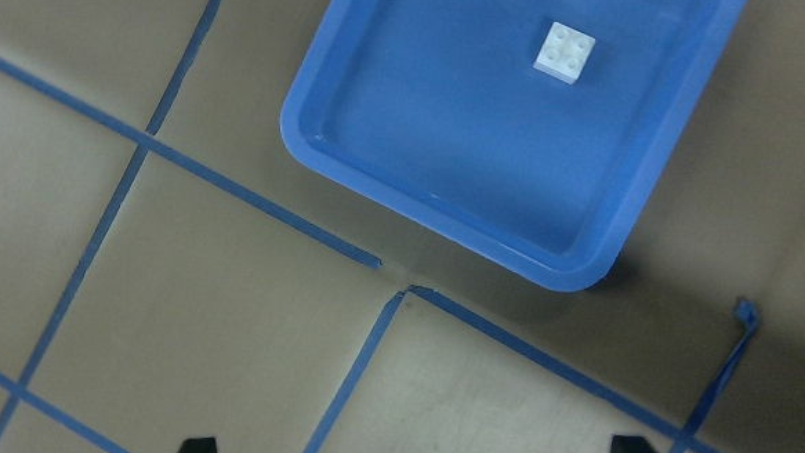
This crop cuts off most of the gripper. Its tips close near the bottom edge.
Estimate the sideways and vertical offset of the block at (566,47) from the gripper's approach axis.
right by 131 millimeters, up by 144 millimeters
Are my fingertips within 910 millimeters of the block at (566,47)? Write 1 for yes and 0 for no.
1
